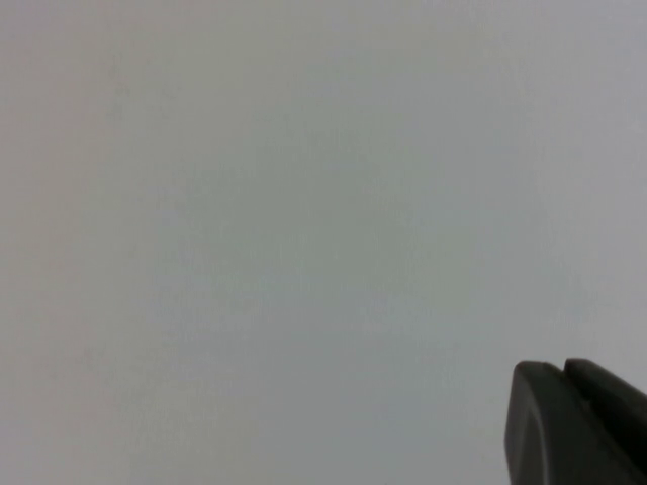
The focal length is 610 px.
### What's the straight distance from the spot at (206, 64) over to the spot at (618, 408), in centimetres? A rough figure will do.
The distance is about 37 centimetres.

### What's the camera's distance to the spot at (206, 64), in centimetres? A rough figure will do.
Around 41 centimetres.

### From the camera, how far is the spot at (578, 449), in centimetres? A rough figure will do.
It's about 8 centimetres away.

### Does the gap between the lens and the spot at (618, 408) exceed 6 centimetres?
yes

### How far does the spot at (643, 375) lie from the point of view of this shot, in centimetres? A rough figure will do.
It's about 43 centimetres away.

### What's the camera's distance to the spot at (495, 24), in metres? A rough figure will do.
I'd estimate 0.40 metres.

